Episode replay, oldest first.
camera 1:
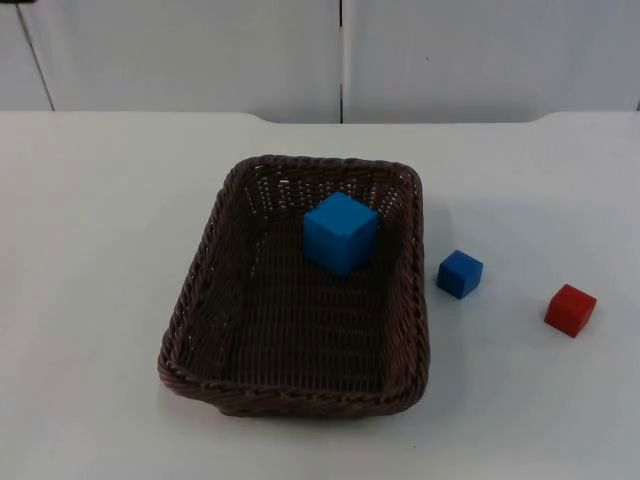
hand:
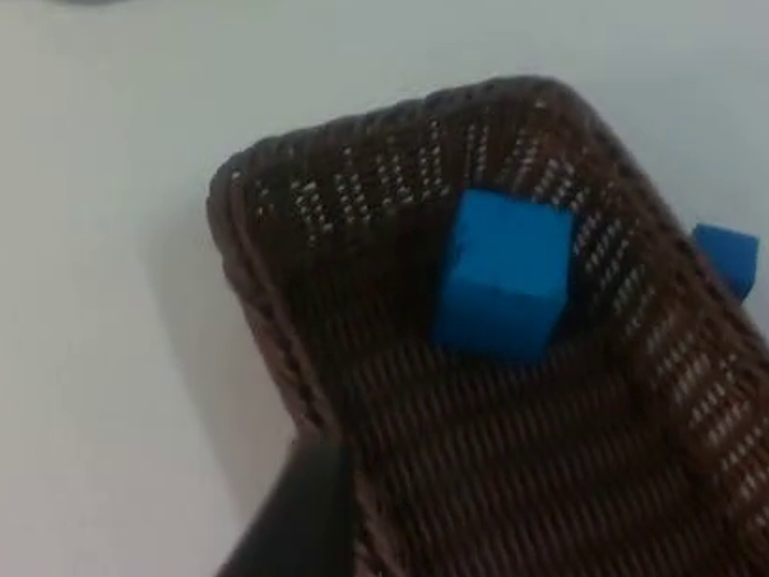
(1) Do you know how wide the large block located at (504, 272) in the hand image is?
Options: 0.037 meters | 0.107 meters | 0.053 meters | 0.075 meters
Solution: 0.053 meters
